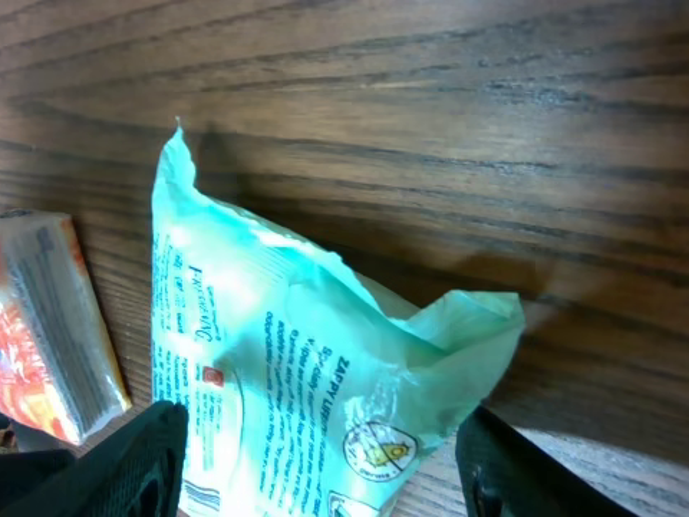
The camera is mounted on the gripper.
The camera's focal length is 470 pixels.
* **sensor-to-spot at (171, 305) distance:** 10 cm
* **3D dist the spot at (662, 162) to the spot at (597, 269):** 2 cm
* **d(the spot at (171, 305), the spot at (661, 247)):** 9 cm
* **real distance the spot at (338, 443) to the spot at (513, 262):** 5 cm
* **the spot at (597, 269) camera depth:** 8 cm
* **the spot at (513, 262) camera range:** 9 cm
